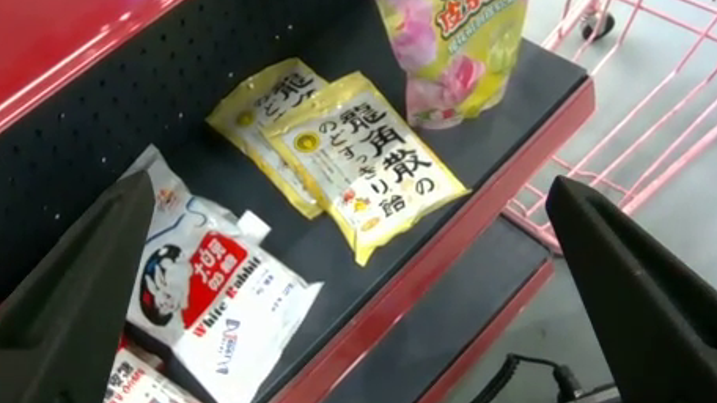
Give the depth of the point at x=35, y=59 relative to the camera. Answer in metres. 0.112 m
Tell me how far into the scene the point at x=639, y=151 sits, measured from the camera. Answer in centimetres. 109.7 cm
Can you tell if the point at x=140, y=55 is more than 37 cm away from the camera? yes
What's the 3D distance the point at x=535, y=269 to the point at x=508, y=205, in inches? 5.2 in
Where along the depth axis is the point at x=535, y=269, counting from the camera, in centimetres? 90.5 cm
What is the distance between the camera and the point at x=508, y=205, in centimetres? 97.3 cm
